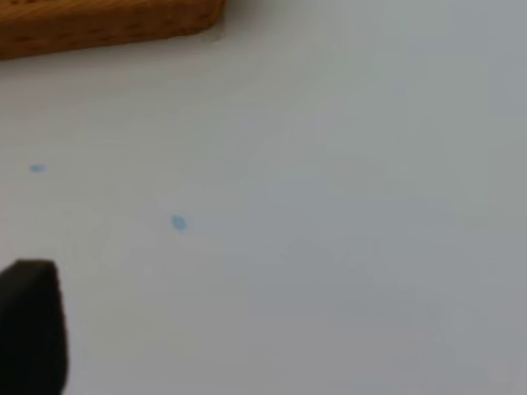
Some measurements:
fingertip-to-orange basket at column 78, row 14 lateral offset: left: 16.2 cm
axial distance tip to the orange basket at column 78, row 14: 37.1 cm
